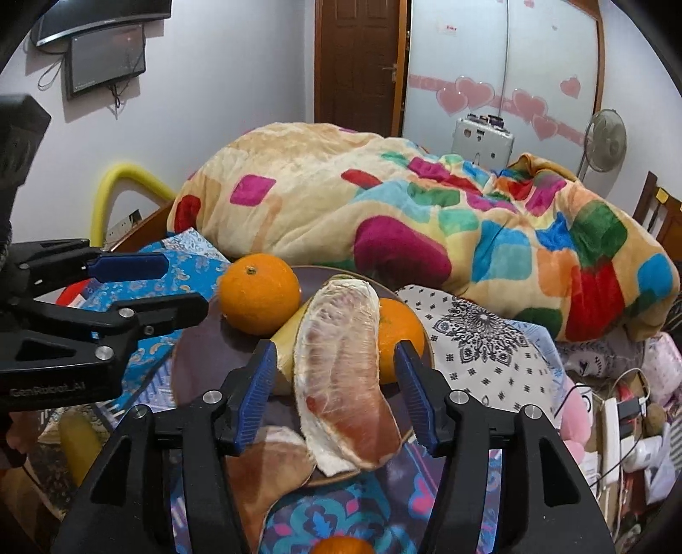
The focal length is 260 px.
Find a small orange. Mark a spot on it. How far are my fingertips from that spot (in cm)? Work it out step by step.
Where the fingertips would meet: at (335, 355), depth ~ 12.9 cm
Small orange: at (259, 289), depth ~ 18.3 cm
Forward = object depth - fingertip depth = 18.3 - 12.9 = 5.4 cm
Right of the fingertips ~ -5.4 cm
Down from the fingertips ~ -3.2 cm
Straight-line distance = sqrt(forward**2 + right**2 + down**2) = sqrt(5.4**2 + (-5.4)**2 + (-3.2)**2) = 8.3 cm
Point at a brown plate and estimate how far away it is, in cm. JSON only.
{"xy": [209, 349], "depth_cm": 19.4}
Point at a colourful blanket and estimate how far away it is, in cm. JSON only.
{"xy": [522, 241], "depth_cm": 39.6}
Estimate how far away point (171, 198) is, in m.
1.182
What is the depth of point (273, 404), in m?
0.164
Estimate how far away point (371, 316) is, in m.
0.146
